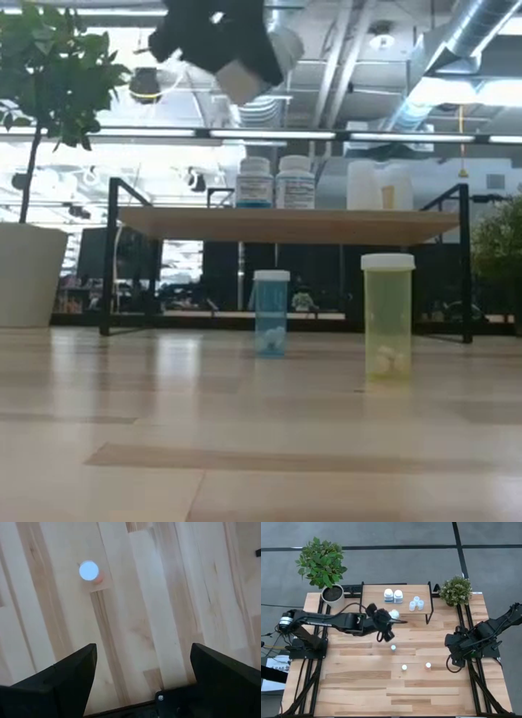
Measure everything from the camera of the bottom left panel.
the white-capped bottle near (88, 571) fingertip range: 0.169 m
